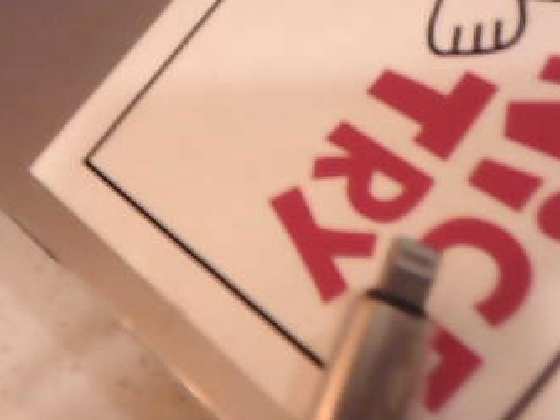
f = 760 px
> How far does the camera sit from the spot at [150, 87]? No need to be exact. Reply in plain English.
The camera sees the spot at [150, 87] at a depth of 13 cm.
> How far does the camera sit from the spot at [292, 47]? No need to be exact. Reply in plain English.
The camera sees the spot at [292, 47] at a depth of 12 cm.
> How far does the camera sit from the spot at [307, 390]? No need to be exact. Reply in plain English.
The camera sees the spot at [307, 390] at a depth of 9 cm.
